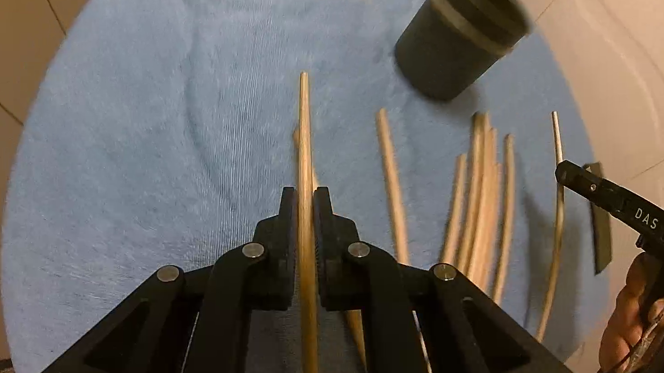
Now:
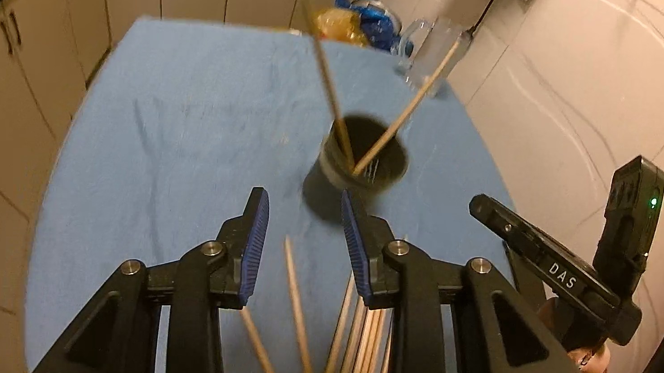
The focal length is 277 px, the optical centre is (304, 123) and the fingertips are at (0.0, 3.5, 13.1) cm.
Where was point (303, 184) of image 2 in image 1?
[395, 52]
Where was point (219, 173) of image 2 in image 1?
[286, 25]
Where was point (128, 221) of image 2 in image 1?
[153, 83]
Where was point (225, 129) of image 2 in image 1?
out of view
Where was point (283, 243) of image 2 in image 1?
[376, 117]
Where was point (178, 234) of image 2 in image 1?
[226, 95]
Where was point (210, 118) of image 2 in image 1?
out of view
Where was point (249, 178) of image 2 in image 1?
[325, 33]
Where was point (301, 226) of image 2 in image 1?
[397, 98]
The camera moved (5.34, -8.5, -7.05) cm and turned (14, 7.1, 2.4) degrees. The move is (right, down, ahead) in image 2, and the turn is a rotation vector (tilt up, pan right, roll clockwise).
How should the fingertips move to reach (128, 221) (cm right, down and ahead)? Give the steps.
Match in image 1: (153, 83)
Lens distortion: too large to triangulate
Depth by eye ≈ 23.9 cm
Right of the camera ≈ -19.0 cm
Down from the camera ≈ 10.5 cm
Offset = (right, down, depth) - fingertips = (-19.0, 10.5, 23.9) - (0.0, 3.5, 13.1) = (-19.0, 7.0, 10.8) cm
Would the fingertips close on that exact spot? no
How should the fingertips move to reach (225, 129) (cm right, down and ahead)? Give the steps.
Match in image 1: out of view, so can't triangulate
Depth by eye ≈ 35.8 cm
Right of the camera ≈ -10.6 cm
Down from the camera ≈ 0.9 cm
Offset = (right, down, depth) - fingertips = (-10.6, 0.9, 35.8) - (0.0, 3.5, 13.1) = (-10.6, -2.6, 22.7) cm
Would the fingertips close on that exact spot? no
